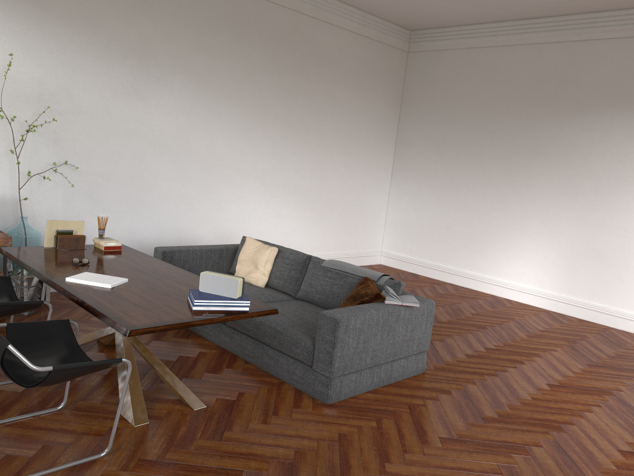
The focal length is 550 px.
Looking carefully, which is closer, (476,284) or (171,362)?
(171,362)

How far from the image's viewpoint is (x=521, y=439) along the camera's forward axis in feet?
12.3

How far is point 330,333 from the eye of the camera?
3878mm

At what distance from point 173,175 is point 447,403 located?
423 cm

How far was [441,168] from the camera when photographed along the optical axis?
8.89m

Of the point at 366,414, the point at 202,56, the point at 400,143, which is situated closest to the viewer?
the point at 366,414

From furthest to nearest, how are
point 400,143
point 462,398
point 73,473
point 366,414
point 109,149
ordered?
point 400,143 > point 109,149 > point 462,398 > point 366,414 > point 73,473

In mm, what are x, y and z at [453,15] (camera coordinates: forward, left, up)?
(8012, -1993, 3424)

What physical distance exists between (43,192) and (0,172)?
0.43 m

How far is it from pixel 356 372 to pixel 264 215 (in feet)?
13.3

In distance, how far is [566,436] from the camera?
3868 millimetres

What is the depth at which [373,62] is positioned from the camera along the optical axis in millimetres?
8730

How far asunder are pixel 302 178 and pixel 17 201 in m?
3.88

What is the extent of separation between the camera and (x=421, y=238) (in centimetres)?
922

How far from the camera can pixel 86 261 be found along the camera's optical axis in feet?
13.5

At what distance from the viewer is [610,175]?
711 cm

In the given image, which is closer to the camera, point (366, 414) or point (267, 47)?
point (366, 414)

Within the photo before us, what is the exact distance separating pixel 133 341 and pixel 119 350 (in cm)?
11

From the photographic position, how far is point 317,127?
815cm

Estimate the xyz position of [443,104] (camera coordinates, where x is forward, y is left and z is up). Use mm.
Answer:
(8824, -2035, 2337)

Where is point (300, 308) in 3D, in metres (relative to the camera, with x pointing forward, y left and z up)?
(4.90, 0.15, -0.53)

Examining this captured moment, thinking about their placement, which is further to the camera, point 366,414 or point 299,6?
point 299,6

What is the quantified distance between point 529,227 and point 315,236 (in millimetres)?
3158
